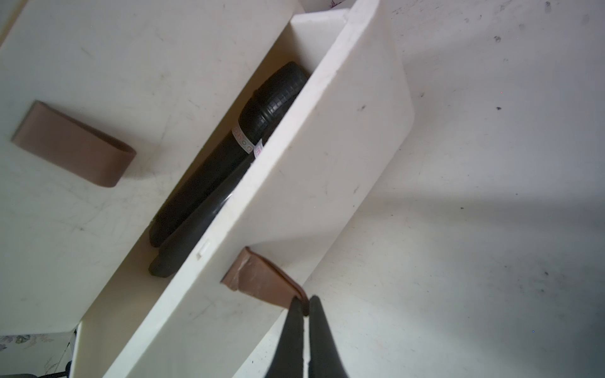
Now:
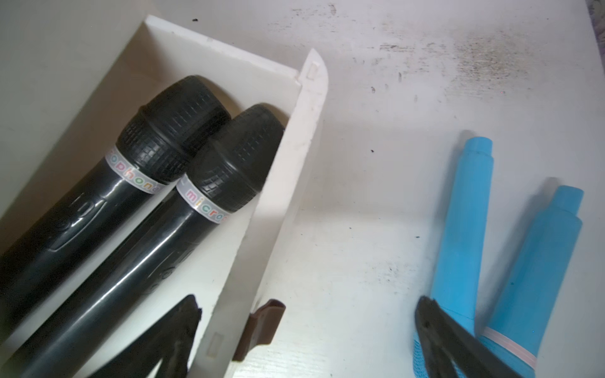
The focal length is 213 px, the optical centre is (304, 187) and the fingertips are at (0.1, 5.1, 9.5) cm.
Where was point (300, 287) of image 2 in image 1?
[386, 275]
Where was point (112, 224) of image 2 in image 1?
[225, 176]
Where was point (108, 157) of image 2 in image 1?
[233, 130]
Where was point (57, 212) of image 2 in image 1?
[202, 169]
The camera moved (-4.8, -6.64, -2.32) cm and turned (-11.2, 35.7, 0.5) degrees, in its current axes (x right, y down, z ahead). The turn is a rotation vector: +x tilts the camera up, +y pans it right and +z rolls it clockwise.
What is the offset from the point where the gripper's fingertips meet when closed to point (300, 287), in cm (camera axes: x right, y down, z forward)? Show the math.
In image 1: (386, 275)
Lens distortion: small
With the camera's turn undone = (386, 275) rotated by (11.2, -35.7, -0.5) degrees = (248, 226)
Parallax in y = 226 - 287 = -61 px
Pixels from centre = 226 - 187 = 39 px
Depth = (focal length × move down - pixels from centre × move ahead) / parallax = (213 × (-6.64) - 39 × (-2.32)) / (-61) = (-1414.32 - (-90.48)) / (-61) = -1323.84 / (-61) = 21.7 cm
Right of the camera ≈ -0.4 cm
Down from the camera ≈ 9.4 cm
Offset = (right, down, depth) - fingertips = (-0.4, 9.4, 21.7) - (0.1, 5.1, 9.5) = (-0.5, 4.3, 12.2) cm
If I closed now, would that point be between the fingertips? no
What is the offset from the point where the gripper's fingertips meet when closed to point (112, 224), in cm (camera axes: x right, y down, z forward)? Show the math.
In image 1: (225, 176)
Lens distortion: small
With the camera's turn undone = (225, 176) rotated by (11.2, -35.7, -0.5) degrees = (-25, 110)
Parallax in x = -25 - 112 = -137 px
Pixels from centre = -25 - 304 = -329 px
Depth = (focal length × move right - pixels from centre × move ahead) / parallax = (213 × (-4.8) - (-329) × (-2.32)) / (-137) = (-1022.4 - 763.28) / (-137) = -1785.68 / (-137) = 13.0 cm
Right of the camera ≈ -11.8 cm
Down from the camera ≈ 2.1 cm
Offset = (right, down, depth) - fingertips = (-11.8, 2.1, 13.0) - (0.1, 5.1, 9.5) = (-11.9, -3.0, 3.5) cm
If I closed now, would that point be between the fingertips? no
